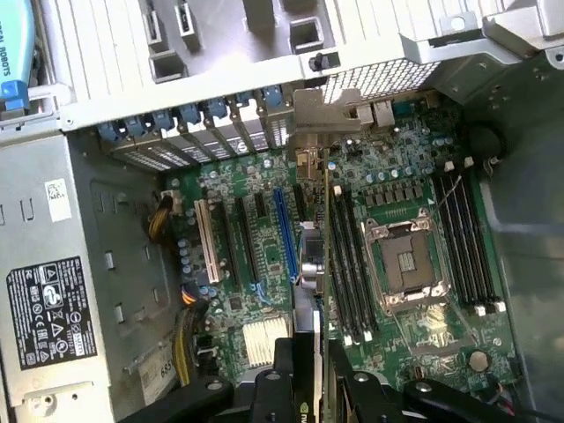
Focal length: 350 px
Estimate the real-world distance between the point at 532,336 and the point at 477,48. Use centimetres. 26.3
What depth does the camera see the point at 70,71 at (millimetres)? 401
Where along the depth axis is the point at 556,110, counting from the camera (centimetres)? 23.5
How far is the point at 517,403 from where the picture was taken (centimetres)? 34.8
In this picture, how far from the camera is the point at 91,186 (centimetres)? 24.1
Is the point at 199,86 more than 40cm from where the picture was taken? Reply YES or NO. NO
